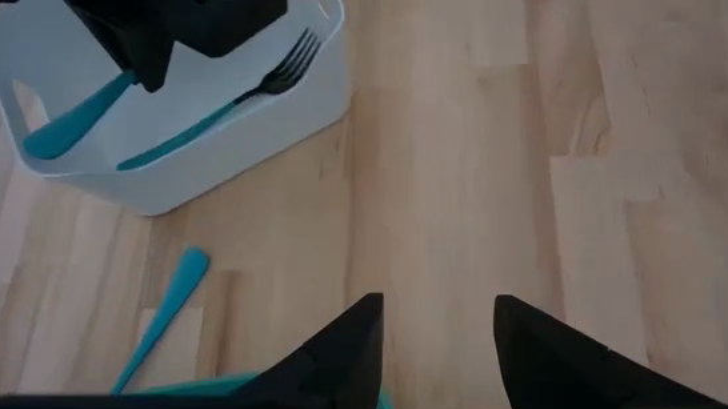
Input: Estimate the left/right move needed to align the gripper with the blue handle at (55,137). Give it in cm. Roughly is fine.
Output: left: 20 centimetres
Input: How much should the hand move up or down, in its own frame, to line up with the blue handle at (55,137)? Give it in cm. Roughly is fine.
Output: up: 3 centimetres
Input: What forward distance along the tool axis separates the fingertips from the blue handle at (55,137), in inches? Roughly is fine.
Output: 6 inches
